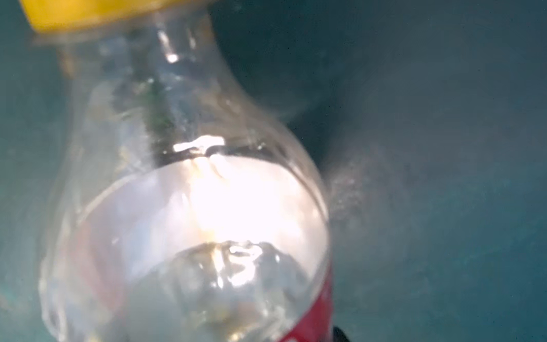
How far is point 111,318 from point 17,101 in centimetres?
7.2

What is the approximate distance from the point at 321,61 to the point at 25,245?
12.1cm

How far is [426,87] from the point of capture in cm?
9.4

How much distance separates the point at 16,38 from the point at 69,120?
2.4cm

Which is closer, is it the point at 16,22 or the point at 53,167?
the point at 16,22

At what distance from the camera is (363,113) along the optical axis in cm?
9.7

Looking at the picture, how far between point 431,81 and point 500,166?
3.2 cm

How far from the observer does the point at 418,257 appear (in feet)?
0.41

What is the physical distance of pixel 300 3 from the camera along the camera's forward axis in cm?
8.2

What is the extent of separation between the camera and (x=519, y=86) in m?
0.10

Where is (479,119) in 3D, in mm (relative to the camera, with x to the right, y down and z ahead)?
(52, -13, 99)

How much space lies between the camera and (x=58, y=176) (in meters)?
0.10

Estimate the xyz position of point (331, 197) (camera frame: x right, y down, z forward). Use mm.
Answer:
(16, 7, 110)

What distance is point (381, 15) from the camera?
0.08m

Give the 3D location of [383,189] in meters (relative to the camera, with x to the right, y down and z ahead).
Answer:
(0.031, 0.005, 0.109)

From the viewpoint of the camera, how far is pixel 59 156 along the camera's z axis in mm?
99

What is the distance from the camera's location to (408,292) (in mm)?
132

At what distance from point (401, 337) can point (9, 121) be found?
0.15 metres

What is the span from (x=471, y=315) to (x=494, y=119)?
0.07 m
